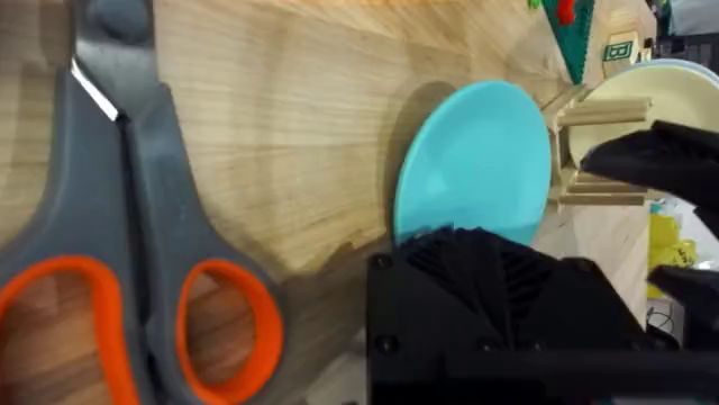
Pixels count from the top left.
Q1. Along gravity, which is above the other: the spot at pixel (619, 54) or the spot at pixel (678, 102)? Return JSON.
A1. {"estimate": "spot at pixel (678, 102)"}

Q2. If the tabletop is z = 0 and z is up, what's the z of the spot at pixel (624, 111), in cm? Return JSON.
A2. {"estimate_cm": 5.7}

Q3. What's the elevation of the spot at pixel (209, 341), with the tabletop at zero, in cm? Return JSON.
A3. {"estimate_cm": 0.0}

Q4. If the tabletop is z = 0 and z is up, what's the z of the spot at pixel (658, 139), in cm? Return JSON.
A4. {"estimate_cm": 8.3}

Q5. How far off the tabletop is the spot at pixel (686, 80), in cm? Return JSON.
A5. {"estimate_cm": 9.1}

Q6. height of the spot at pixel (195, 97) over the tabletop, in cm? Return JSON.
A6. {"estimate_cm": 0.0}

